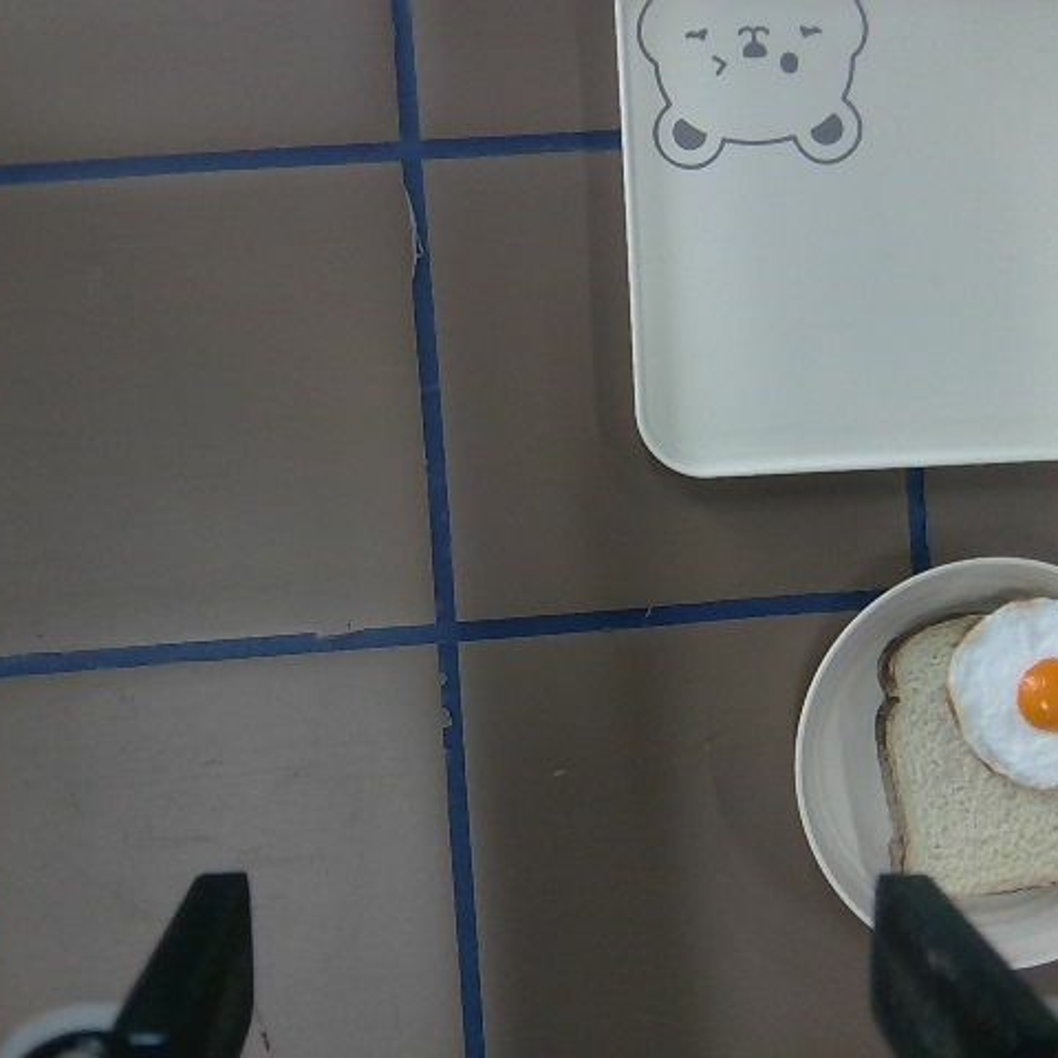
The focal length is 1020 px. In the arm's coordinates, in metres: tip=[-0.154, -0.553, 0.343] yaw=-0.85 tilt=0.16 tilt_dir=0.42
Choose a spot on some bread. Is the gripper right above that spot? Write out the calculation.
Bread: at (981, 832)
Going straight down, the gripper lands at: (474, 678)
Gap right in the picture ≈ 0.245 m
Gap up in the picture ≈ -0.079 m
Picture right, in the arm's axes = (cos(yaw), sin(yaw)) = (cos(-0.85), sin(-0.85)) = (0.660, -0.751)
Picture up, in the arm's axes = (-sin(yaw), cos(yaw)) = (0.751, 0.660)
Move = gap right × picture right + gap up × picture up = 0.245 × (0.660, -0.751) + (-0.079) × (0.751, 0.660) = (0.102, -0.236) m
New position = tip + move = (-0.154, -0.553) + (0.102, -0.236) = (-0.052, -0.789) m
Distance to move = √(0.102² + (-0.236)²) = 0.257 m
Lined up (within 0.02 m)? 0.257 ≥ 0.02, so no
